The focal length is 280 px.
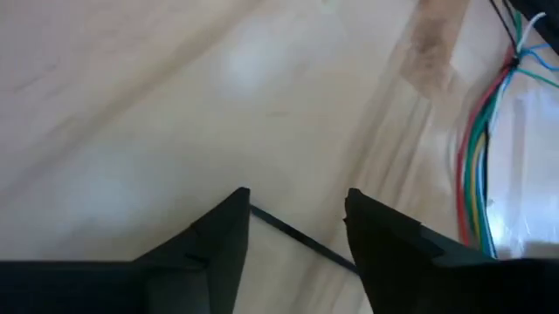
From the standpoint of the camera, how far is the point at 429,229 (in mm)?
72

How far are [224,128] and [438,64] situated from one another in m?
0.155

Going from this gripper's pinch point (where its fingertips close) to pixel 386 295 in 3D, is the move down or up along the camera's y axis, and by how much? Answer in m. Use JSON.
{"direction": "down", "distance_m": 0.018}

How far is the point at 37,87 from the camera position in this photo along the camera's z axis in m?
0.089

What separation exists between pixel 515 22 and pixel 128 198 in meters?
0.342

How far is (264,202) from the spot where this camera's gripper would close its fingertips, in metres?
0.017

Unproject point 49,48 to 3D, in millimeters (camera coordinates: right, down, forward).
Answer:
(-76, -36, 93)

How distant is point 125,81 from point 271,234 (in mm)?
78

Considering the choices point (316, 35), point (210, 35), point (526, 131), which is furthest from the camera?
point (526, 131)

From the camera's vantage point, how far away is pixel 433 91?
177mm

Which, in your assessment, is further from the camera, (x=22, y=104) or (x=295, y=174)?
(x=295, y=174)

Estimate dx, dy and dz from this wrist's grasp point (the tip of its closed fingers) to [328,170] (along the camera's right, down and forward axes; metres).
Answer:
(0.012, -0.013, 0.020)

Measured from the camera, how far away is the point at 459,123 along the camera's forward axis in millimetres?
183

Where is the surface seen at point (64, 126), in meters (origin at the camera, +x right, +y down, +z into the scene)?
(-0.069, -0.010, 0.090)

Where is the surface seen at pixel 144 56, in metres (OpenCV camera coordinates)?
(-0.050, -0.038, 0.106)

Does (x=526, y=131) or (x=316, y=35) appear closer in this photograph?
(x=316, y=35)

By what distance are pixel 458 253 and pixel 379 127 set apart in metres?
0.097

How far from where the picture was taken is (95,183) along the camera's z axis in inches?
3.56

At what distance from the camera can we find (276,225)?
11.2 cm

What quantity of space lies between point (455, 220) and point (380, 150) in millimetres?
63

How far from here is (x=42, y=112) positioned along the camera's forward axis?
0.088 m

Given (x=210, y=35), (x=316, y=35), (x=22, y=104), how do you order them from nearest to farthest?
1. (x=22, y=104)
2. (x=210, y=35)
3. (x=316, y=35)

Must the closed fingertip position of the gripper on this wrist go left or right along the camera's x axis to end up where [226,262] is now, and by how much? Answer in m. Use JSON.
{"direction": "left", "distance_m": 0.023}

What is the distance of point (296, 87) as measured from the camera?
0.434ft

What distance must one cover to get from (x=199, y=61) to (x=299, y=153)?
5.6 centimetres

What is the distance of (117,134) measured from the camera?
0.316ft

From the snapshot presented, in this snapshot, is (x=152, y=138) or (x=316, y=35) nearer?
(x=152, y=138)
